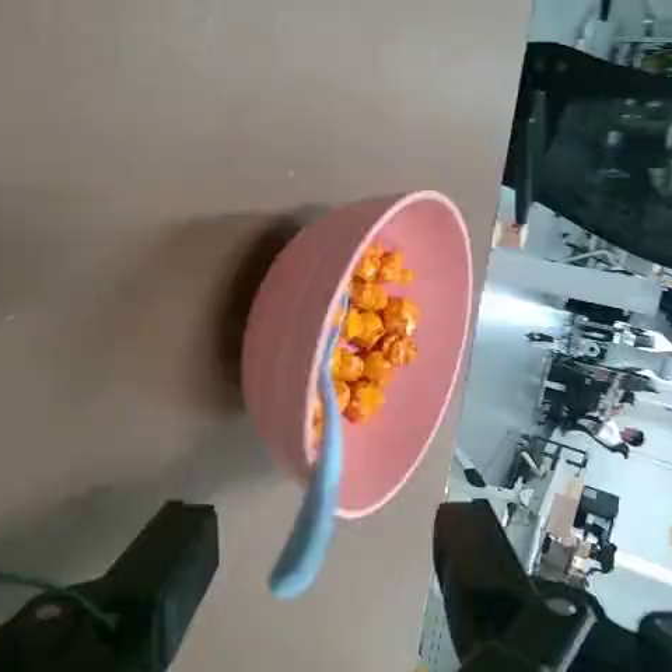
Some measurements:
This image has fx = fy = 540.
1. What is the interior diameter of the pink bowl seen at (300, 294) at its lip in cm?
Roughly 12.8 centimetres
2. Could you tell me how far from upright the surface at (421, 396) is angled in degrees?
Roughly 10 degrees
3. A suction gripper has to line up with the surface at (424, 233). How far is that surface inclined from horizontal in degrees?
Roughly 72 degrees
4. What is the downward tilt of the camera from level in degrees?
Roughly 29 degrees
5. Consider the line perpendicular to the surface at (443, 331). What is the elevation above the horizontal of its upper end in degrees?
Roughly 11 degrees
